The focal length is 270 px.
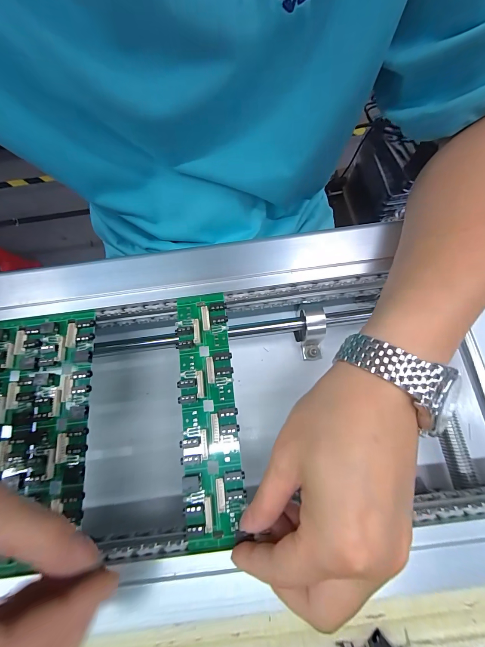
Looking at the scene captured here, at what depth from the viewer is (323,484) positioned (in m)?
0.124

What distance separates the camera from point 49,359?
22.6 centimetres

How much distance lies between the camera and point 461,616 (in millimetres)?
162

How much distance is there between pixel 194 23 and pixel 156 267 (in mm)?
285

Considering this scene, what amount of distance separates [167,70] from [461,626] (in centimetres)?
40.3

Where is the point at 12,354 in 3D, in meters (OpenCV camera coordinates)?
(-0.193, 0.026, 0.229)

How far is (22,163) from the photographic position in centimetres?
118.7

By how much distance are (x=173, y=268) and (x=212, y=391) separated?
0.873 ft

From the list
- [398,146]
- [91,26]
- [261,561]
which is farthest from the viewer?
[398,146]

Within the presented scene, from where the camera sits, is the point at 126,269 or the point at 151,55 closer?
the point at 151,55

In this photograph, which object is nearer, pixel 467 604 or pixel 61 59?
pixel 467 604

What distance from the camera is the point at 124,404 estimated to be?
31.0 cm

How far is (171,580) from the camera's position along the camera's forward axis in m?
0.174

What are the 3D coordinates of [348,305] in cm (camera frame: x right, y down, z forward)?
(13.5, -2.3, 34.8)

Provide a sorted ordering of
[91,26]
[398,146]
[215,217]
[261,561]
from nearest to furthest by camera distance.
[261,561], [91,26], [215,217], [398,146]

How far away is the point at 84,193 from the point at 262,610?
0.385 metres

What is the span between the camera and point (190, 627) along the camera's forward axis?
16.5 cm

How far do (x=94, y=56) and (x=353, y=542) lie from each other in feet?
1.031

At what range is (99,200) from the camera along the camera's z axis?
0.999 feet

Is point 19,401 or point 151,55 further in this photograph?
point 19,401

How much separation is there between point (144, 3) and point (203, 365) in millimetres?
234

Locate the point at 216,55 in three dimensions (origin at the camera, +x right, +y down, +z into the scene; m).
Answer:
(-0.018, -0.184, 0.187)

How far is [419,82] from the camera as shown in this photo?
0.209 metres
